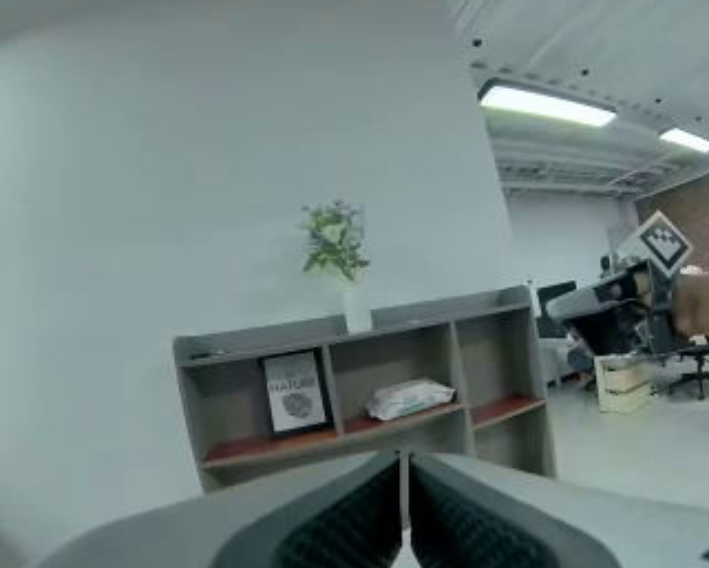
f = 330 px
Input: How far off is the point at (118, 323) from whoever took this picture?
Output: ~0.755 m
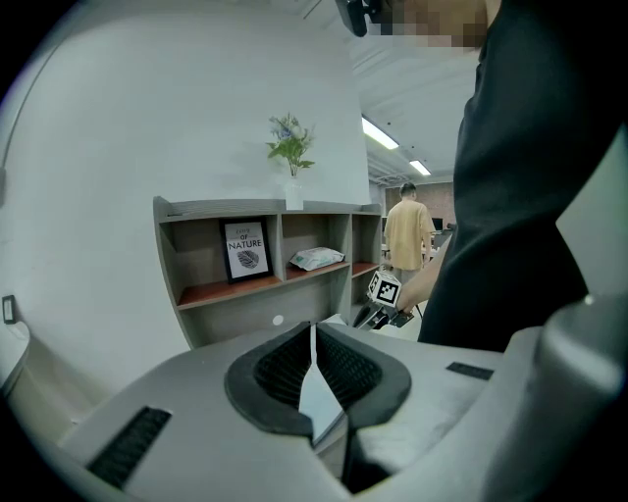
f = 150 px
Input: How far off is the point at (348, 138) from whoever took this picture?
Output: ~0.705 m
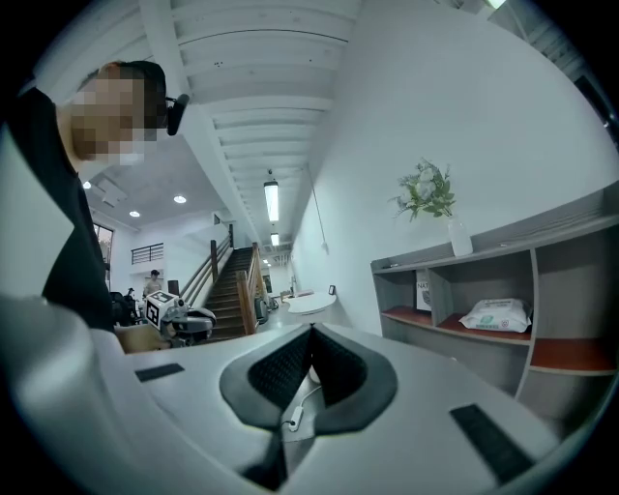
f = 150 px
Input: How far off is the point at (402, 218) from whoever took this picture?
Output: ~0.611 m
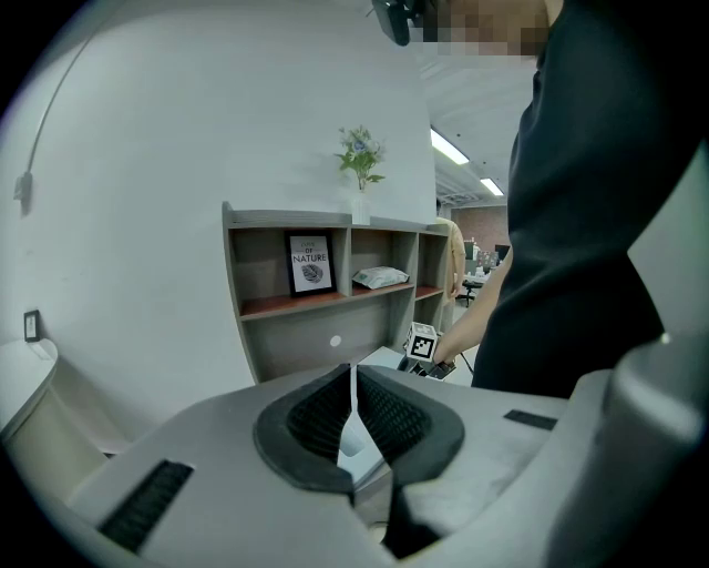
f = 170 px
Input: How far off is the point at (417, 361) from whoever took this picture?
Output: ~0.393 m
